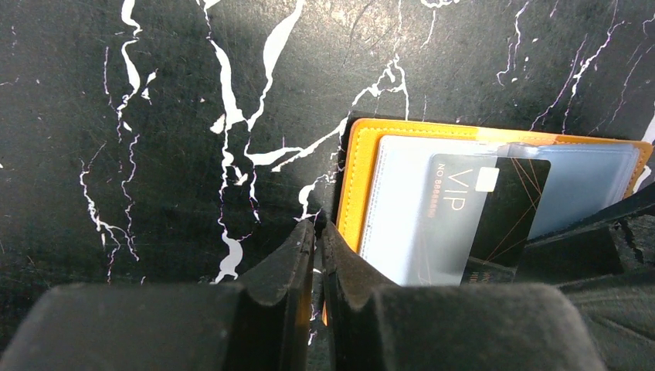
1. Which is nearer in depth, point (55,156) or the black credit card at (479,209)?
Point (55,156)
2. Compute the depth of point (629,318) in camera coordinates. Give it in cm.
Around 11.3 centimetres
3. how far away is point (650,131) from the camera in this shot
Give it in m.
Around 0.169 metres
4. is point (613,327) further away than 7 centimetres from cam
Yep
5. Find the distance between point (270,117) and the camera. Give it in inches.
Around 5.1 inches
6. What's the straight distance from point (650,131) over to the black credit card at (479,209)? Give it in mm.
Around 104 millimetres
